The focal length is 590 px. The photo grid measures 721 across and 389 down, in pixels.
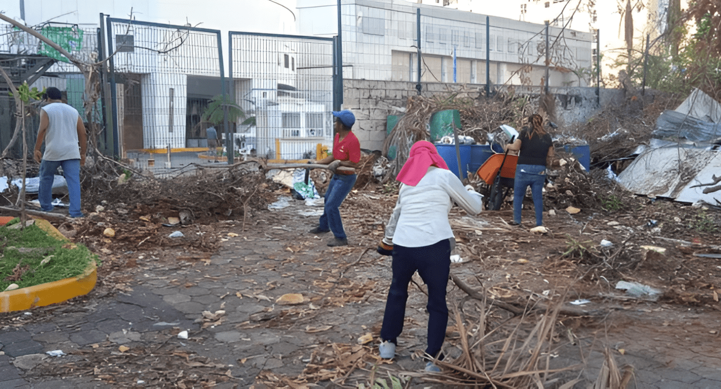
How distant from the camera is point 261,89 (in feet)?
40.2

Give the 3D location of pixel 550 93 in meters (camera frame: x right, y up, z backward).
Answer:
(5.15, 2.73, -16.05)

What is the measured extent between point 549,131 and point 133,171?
8.41 m

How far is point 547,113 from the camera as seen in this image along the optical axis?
51.2ft

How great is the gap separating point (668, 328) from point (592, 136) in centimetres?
1040

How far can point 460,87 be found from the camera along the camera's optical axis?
15.0 meters

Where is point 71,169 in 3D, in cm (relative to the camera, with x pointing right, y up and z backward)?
(-387, 34, -794)

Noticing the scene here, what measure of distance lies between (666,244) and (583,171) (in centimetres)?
338

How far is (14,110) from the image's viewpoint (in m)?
11.1

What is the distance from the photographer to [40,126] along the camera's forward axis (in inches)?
308

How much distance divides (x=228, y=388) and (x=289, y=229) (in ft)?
16.5

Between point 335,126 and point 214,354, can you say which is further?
point 335,126

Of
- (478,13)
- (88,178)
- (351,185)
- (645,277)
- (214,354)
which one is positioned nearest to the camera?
(214,354)

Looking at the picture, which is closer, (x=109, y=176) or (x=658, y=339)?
(x=658, y=339)

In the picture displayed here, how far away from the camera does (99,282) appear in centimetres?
563

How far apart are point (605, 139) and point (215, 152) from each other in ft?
28.6

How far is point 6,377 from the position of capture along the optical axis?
3.59 metres

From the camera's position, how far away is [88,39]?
10758 millimetres

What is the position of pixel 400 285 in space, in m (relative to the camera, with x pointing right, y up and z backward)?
(0.26, -0.60, -3.90)

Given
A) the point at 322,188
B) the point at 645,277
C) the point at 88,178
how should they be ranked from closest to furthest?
the point at 645,277 < the point at 88,178 < the point at 322,188

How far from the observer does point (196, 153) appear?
11.4 metres

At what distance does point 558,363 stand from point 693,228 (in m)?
6.00

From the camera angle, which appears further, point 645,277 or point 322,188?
point 322,188
